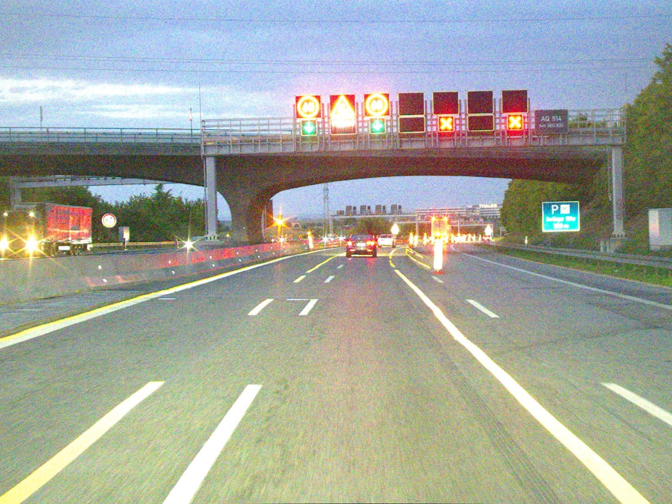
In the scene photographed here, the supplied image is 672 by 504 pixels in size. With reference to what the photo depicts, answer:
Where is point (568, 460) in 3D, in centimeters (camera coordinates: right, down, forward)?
(156, 139, 966)

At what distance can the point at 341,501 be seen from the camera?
8.11 meters

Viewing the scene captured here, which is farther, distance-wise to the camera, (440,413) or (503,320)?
(503,320)

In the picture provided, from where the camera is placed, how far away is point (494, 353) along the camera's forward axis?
17981 mm

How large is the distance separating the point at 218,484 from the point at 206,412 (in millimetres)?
3504

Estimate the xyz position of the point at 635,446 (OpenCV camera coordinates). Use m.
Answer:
(2.14, 1.38, 10.23)

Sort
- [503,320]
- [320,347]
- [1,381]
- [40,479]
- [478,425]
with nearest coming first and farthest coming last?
[40,479] → [478,425] → [1,381] → [320,347] → [503,320]

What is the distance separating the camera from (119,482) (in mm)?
8729

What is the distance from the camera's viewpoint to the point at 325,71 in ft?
248

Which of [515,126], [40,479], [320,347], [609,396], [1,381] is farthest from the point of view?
[515,126]

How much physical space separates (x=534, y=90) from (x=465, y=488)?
68013 mm

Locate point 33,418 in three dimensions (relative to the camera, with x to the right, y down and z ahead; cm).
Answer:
(-242, 133, 1157)

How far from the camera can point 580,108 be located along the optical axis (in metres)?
75.0

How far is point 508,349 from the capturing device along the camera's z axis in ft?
61.0

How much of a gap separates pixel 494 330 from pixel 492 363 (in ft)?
19.1

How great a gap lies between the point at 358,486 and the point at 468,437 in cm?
218

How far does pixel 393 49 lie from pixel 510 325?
52984 mm

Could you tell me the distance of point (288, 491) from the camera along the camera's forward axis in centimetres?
851

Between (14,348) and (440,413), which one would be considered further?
(14,348)

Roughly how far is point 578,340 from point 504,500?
1238cm

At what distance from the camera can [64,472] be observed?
9.12 m

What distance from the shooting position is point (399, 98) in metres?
75.1

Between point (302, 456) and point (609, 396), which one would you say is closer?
point (302, 456)
